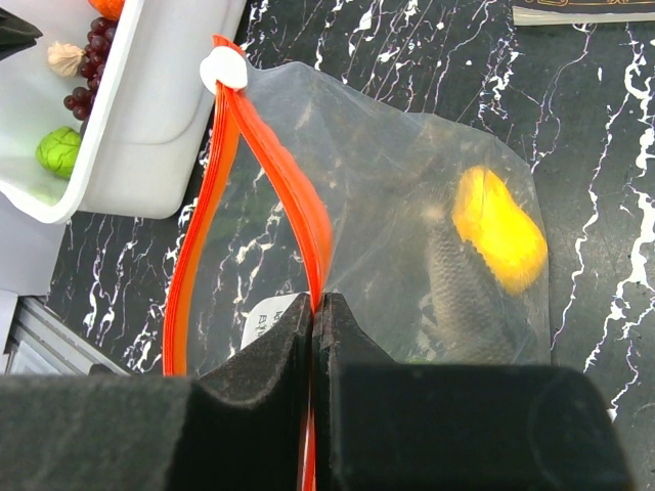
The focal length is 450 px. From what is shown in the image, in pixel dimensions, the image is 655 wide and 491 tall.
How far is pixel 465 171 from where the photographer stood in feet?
1.160

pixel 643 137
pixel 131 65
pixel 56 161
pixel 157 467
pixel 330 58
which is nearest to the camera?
pixel 157 467

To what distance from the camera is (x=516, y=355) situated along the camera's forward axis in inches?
12.57

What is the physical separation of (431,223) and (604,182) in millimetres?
127

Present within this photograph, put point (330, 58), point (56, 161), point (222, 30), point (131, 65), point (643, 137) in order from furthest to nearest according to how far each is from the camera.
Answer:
1. point (56, 161)
2. point (222, 30)
3. point (330, 58)
4. point (131, 65)
5. point (643, 137)

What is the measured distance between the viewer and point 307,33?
475 mm

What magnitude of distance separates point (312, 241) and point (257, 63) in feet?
1.420

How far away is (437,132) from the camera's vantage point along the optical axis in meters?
0.379

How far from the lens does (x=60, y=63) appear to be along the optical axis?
604 mm

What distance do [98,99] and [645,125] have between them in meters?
0.438

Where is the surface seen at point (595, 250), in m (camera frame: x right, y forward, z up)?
(0.193, 0.312, -0.003)

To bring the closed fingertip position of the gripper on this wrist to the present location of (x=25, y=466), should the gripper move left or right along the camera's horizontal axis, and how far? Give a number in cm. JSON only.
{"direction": "left", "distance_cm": 1.7}

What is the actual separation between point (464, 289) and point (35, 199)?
0.412m

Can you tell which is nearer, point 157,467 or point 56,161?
point 157,467

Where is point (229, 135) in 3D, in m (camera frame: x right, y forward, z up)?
(-0.036, 0.164, 0.040)

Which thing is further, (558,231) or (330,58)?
(330,58)

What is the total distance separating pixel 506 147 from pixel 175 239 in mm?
386

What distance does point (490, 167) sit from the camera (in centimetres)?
34.7

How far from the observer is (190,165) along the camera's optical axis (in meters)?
0.521

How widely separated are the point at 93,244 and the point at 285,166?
0.576 m

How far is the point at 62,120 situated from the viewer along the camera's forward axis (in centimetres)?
63.7

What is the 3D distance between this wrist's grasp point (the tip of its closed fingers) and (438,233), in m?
0.224

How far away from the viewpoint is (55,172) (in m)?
0.600

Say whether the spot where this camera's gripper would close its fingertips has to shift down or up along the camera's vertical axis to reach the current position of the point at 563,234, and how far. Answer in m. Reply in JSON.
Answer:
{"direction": "up", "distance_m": 0.027}

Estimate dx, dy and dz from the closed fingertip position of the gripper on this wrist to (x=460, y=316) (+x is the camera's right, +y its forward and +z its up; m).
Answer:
(0.104, 0.183, -0.035)

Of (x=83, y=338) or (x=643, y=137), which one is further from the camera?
(x=83, y=338)

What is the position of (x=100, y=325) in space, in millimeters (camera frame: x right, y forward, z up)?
(-304, 600, -108)
